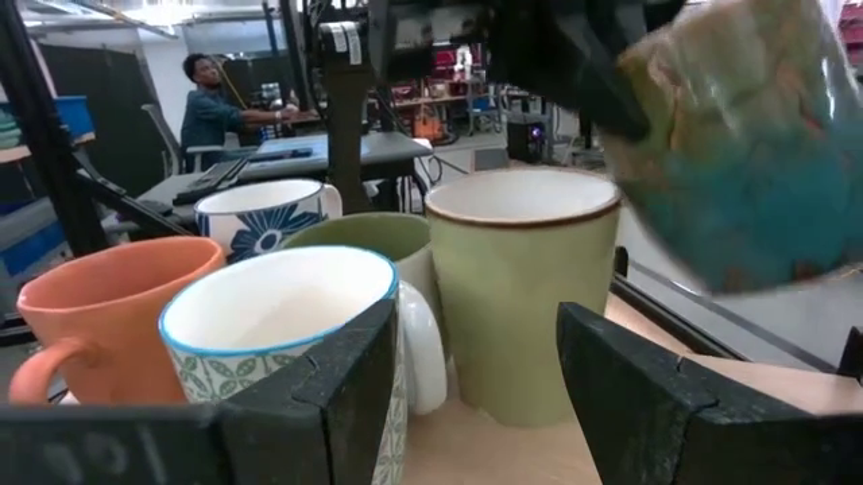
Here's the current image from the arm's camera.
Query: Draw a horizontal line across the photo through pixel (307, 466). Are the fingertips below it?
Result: no
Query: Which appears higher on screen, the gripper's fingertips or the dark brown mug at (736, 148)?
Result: the dark brown mug at (736, 148)
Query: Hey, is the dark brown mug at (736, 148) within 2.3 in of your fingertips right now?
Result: no
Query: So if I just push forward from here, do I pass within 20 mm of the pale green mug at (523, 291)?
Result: no
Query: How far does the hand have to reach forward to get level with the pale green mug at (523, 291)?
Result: 2.5 in
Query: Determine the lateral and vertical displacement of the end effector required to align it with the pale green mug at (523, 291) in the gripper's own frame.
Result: 1.0 in right, then 1.0 in down
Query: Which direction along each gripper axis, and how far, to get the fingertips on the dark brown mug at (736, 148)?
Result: 4.2 in right, then 1.2 in up, then 3.0 in forward
